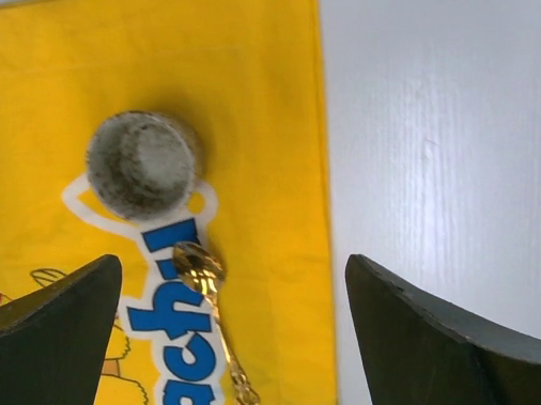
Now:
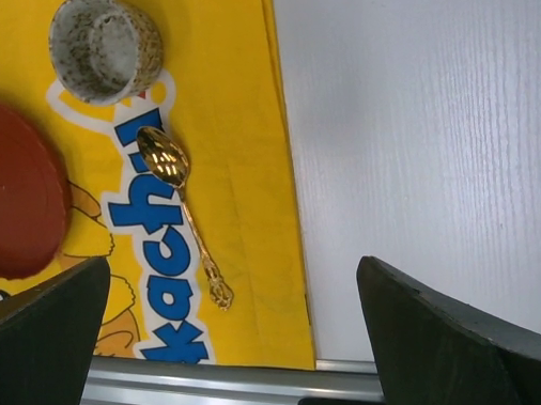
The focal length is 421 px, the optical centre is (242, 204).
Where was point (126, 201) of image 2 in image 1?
[149, 307]
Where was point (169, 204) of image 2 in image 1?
[197, 312]
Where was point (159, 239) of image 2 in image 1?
[183, 345]
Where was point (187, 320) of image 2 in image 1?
out of view
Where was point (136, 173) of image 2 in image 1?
[163, 280]
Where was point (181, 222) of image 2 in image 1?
[209, 330]
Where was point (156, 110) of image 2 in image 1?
[191, 220]
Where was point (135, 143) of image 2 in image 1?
[164, 251]
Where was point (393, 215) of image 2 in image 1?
hidden
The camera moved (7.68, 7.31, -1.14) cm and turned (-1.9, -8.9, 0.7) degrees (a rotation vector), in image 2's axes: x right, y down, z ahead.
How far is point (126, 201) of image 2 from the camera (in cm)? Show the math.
Same point in image 1: (149, 307)
Lens distortion: small
Without the rotation = (149, 307) rotated by (1.9, 8.9, -0.7) degrees = (217, 291)
Parallax in x = 217 − 126 = 91 px
Pixels from centre = 217 − 242 = -25 px
Depth = (focal length × move right − pixels from centre × move ahead) / parallax = (421 × 7.68 − (-25) × (-1.14)) / 91 = (3233.28 − 28.5) / 91 = 3204.78 / 91 = 35.2 cm
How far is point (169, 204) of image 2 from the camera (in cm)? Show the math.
Same point in image 1: (197, 312)
Lens distortion: small
Without the rotation = (197, 312) rotated by (1.9, 8.9, -0.7) degrees = (264, 297)
Parallax in x = 264 − 169 = 95 px
Pixels from centre = 264 − 242 = 22 px
Depth = (focal length × move right − pixels from centre × move ahead) / parallax = (421 × 7.68 − 22 × (-1.14)) / 95 = (3233.28 − (-25.08)) / 95 = 3258.36 / 95 = 34.3 cm
